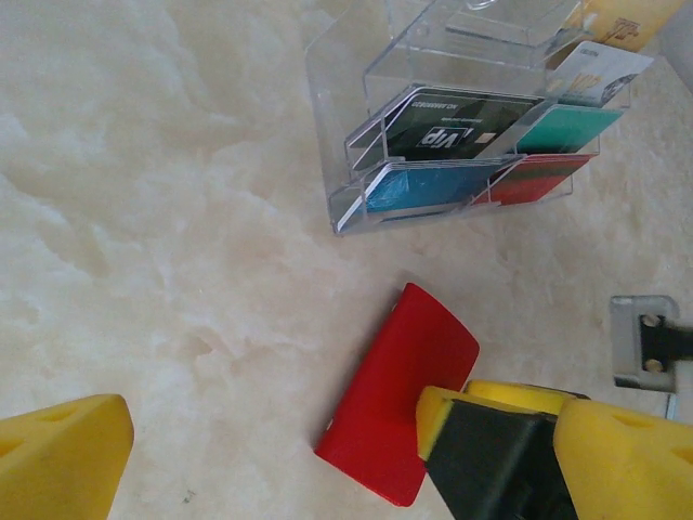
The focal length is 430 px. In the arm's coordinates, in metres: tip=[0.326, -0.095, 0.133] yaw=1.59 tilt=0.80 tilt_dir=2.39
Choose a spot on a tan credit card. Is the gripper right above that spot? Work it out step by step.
Tan credit card: at (624, 24)
Where the gripper would land: (187, 356)
Offset right in the image ≈ 0.198 m
Offset up in the image ≈ 0.178 m
Image right, in the arm's axes = (cos(yaw), sin(yaw)) = (cos(1.59), sin(1.59)) = (-0.019, 1.000)
Image up, in the arm's axes = (-sin(yaw), cos(yaw)) = (-1.000, -0.019)
Move = offset right × image right + offset up × image up = 0.198 × (-0.019, 1.000) + 0.178 × (-1.000, -0.019) = (-0.182, 0.195) m
Goal = tip + move = (0.326, -0.095) + (-0.182, 0.195) = (0.144, 0.100) m
Length of the move = √((-0.182)² + 0.195²) = 0.267 m
Lined up (within 0.02 m)? 0.267 ≥ 0.02, so no
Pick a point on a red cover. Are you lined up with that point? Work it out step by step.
Red cover: at (422, 347)
Where the gripper would land: (187, 356)
Offset right in the image ≈ 0.126 m
Offset up in the image ≈ 0.000 m
Image right, in the arm's axes = (cos(yaw), sin(yaw)) = (cos(1.59), sin(1.59)) = (-0.019, 1.000)
Image up, in the arm's axes = (-sin(yaw), cos(yaw)) = (-1.000, -0.019)
Move = offset right × image right + offset up × image up = 0.126 × (-0.019, 1.000) + 0.000 × (-1.000, -0.019) = (-0.002, 0.126) m
Goal = tip + move = (0.326, -0.095) + (-0.002, 0.126) = (0.324, 0.031) m
Length of the move = √((-0.002)² + 0.126²) = 0.126 m
Lined up (within 0.02 m)? 0.126 ≥ 0.02, so no
